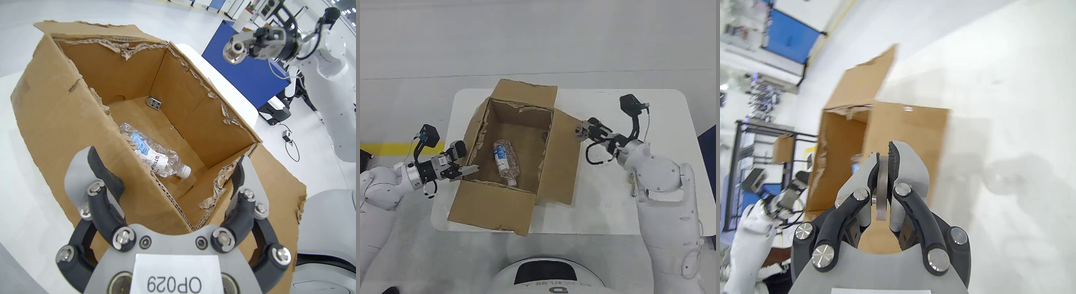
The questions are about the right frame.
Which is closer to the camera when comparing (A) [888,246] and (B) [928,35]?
(A) [888,246]

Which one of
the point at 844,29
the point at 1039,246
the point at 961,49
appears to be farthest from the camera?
the point at 844,29

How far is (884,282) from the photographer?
50mm

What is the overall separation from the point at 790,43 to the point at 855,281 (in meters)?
4.406

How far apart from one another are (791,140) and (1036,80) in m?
1.436

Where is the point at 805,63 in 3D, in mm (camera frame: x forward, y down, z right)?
(3650, -2069, -2316)

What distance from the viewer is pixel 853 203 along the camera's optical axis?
0.252 ft

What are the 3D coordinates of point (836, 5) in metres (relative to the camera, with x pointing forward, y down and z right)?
(2.514, -2.434, -1.064)

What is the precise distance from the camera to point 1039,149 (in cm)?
22.6

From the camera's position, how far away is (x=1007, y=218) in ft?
0.794

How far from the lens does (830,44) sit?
285.4 centimetres

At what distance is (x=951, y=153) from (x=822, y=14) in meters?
3.636

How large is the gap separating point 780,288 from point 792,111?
4.264 m

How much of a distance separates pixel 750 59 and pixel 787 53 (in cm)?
74.9

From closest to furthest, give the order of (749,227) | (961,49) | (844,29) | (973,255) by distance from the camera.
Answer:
(973,255) < (961,49) < (749,227) < (844,29)

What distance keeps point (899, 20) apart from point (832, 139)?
1596 mm

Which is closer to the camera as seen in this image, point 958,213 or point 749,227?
point 958,213

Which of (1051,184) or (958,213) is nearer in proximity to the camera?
(1051,184)

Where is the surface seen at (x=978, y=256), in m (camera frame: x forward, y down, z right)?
(0.262, 0.186, 0.136)

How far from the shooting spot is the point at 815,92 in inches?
117.65

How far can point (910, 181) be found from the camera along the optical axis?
3.58 inches

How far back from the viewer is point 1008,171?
0.820 ft

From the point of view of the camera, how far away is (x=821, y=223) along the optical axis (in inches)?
2.82
